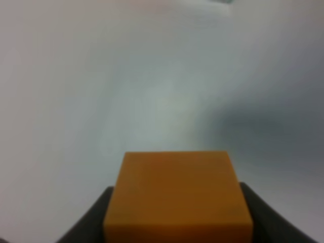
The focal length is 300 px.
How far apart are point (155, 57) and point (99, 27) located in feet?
0.183

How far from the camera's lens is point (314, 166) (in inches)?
8.86

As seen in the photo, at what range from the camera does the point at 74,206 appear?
0.280 m

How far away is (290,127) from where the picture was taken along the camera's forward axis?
8.94 inches

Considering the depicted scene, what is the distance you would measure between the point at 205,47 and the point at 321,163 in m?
0.121

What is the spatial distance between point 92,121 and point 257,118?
0.138 metres

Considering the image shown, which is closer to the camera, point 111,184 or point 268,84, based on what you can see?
point 268,84

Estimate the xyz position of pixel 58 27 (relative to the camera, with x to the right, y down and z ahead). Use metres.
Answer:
(-0.089, -0.083, 0.269)

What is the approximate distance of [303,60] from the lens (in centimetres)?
22.0

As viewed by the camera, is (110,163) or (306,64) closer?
(306,64)

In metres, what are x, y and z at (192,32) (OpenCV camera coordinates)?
(0.024, -0.072, 0.240)

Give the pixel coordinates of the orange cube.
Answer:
(177, 195)

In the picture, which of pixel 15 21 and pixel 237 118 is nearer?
pixel 237 118

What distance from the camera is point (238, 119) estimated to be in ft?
0.778

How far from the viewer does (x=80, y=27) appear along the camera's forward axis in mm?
264

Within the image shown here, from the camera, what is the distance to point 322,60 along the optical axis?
0.217 meters

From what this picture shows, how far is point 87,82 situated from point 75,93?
0.016 metres

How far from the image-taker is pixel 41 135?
28.3 centimetres
